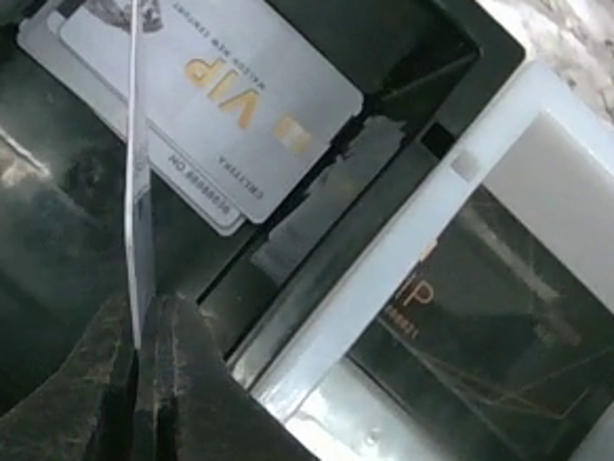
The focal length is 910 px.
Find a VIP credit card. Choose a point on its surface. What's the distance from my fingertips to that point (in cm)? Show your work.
Where the fingertips would meet: pixel (149, 314), depth: about 14.9 cm
VIP credit card: pixel (249, 99), depth: about 28.7 cm
Forward = object depth - fingertip depth = 28.7 - 14.9 = 13.8 cm
Right of the fingertips: about 2.5 cm
Down from the fingertips: about -5.0 cm
Straight-line distance = sqrt(forward^2 + right^2 + down^2) = sqrt(13.8^2 + 2.5^2 + (-5.0)^2) = 14.9 cm
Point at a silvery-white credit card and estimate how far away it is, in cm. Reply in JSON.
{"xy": [38, 43], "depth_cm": 27.9}
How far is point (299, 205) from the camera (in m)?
0.29
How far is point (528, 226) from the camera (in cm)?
28.1
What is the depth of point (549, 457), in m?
0.28
